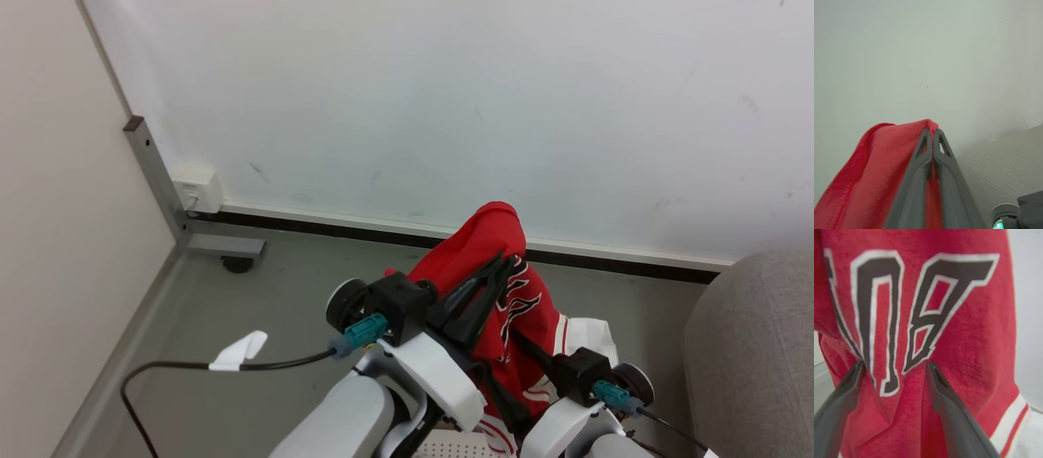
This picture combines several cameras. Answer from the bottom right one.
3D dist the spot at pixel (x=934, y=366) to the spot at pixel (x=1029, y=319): 57.0 centimeters
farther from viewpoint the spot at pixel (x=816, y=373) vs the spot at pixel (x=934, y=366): the spot at pixel (x=816, y=373)
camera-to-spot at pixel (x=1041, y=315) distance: 54.4 centimeters
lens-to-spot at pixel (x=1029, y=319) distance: 56.7 centimeters
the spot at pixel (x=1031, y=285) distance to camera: 52.8 centimeters
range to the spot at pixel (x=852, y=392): 7.4 centimeters
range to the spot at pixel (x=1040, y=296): 52.7 centimeters
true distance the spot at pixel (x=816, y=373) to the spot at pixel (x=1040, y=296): 88.8 centimeters
